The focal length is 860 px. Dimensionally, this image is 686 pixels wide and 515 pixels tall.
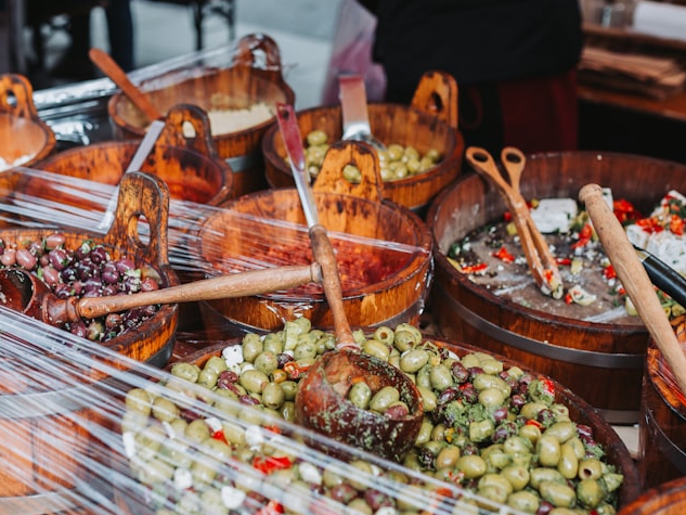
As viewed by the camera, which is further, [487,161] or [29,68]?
[29,68]

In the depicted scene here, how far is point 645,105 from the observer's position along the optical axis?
4684 mm

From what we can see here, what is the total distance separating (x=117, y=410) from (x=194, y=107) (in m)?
1.24

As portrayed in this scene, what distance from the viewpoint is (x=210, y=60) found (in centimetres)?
331

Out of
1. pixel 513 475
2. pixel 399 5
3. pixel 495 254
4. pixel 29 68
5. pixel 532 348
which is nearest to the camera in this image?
pixel 513 475

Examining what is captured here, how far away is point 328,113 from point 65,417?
1.68m

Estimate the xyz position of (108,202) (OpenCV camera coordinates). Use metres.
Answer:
(-0.64, -0.15, 2.30)

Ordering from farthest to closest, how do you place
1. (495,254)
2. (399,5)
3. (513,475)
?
(399,5) → (495,254) → (513,475)

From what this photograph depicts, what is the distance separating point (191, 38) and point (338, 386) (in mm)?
8464

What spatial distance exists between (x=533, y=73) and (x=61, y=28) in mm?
5325

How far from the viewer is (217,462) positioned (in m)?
1.41

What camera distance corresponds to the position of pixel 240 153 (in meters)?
2.70

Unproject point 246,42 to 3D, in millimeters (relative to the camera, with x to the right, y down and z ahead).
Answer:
(-364, -810, 3213)

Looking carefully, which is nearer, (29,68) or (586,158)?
(586,158)

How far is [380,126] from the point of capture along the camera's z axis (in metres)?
2.93

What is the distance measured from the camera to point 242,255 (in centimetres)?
218

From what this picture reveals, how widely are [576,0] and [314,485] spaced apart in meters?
2.70

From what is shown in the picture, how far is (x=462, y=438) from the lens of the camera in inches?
63.7

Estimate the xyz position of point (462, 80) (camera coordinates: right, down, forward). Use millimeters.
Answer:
(467, -694, 3383)

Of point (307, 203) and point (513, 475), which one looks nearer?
point (513, 475)

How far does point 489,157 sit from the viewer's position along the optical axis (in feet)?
8.46

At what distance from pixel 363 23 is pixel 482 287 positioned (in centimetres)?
290

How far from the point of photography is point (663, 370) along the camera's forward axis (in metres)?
1.68
